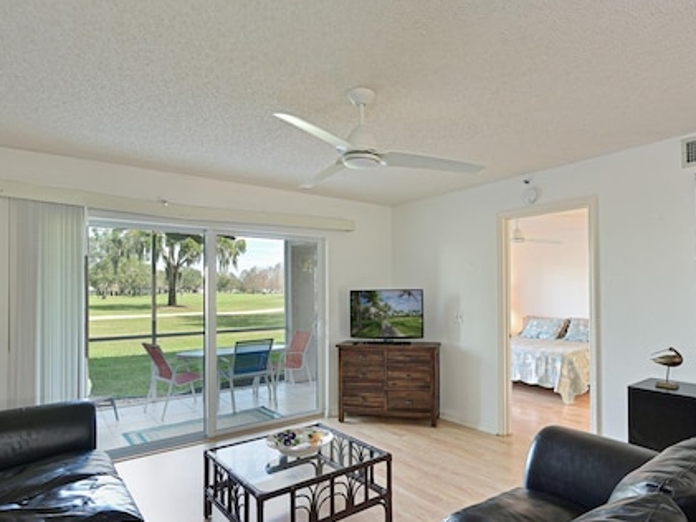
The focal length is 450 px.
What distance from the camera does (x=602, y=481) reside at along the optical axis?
168 cm

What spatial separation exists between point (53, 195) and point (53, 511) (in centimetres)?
236

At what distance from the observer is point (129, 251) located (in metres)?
4.01

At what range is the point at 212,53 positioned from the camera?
2.04m

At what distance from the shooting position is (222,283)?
171 inches

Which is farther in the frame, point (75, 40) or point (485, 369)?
point (485, 369)

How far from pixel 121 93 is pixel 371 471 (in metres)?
2.48

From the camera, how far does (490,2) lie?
160 cm

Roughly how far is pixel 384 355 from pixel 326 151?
7.08ft

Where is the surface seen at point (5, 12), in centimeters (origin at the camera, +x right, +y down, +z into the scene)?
(-123, -89, 180)

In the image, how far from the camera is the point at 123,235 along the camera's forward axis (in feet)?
13.1

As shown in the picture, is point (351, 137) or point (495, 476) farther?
point (495, 476)

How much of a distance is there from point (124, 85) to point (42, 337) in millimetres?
2058

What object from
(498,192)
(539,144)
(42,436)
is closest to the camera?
(42,436)

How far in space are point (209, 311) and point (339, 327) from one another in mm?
1409

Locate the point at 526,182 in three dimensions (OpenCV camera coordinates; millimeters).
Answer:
(1578, -680, 3832)

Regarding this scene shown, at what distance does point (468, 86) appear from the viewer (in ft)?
7.36

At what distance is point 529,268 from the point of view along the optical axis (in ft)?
23.3

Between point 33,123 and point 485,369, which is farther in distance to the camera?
point 485,369

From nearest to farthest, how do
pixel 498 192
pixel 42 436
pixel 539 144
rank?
pixel 42 436 < pixel 539 144 < pixel 498 192

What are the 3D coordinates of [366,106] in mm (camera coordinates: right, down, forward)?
(113, -830, 2477)

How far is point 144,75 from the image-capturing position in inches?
88.7

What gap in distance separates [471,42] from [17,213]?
326 centimetres
